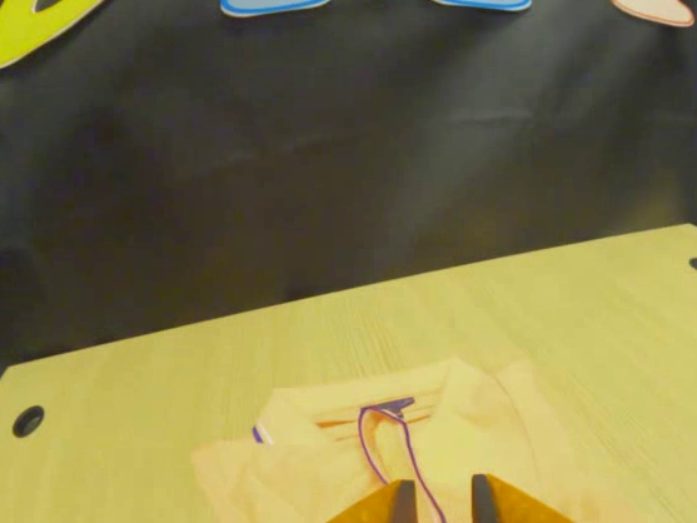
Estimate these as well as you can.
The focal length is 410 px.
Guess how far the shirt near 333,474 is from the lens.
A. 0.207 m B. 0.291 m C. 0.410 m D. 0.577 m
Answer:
A
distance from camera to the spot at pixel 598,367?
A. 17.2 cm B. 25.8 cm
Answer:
B
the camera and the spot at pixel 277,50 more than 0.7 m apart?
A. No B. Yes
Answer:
A
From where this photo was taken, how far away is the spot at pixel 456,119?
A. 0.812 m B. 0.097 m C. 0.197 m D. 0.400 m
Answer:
D
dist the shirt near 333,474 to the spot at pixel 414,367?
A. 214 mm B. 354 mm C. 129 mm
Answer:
C
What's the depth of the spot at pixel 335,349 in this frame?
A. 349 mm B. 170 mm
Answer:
A
